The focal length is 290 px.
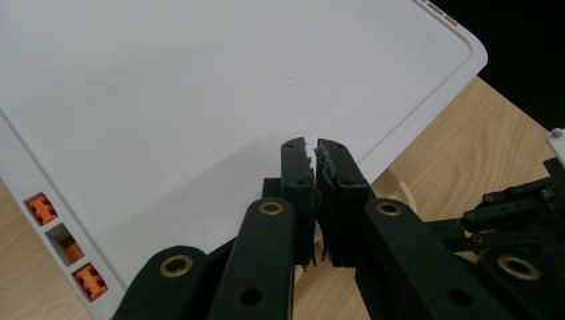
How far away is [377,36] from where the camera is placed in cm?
16.6

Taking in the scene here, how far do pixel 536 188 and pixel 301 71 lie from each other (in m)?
0.217

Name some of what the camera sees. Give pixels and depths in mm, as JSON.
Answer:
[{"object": "white lid", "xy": [200, 86], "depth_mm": 124}]

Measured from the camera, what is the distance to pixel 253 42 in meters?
0.144

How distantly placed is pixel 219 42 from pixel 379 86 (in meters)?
0.082

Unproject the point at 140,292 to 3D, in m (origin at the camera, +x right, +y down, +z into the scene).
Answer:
(-0.024, 0.023, 0.049)

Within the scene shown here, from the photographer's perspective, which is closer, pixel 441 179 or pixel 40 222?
pixel 40 222

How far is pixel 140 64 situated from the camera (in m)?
0.122

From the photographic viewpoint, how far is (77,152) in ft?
0.320

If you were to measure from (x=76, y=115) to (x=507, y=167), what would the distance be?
1.544ft

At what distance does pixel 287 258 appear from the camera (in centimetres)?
5.5

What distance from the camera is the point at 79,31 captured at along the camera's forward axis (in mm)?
124

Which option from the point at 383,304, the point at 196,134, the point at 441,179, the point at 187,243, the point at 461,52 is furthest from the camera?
the point at 441,179

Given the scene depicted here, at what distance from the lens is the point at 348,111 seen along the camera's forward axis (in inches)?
5.27

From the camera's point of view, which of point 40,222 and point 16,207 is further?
point 16,207

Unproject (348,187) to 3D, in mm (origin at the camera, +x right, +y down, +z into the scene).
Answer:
(17, 7, 75)

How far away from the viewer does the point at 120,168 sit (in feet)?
0.323

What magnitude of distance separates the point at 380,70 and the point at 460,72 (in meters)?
0.051
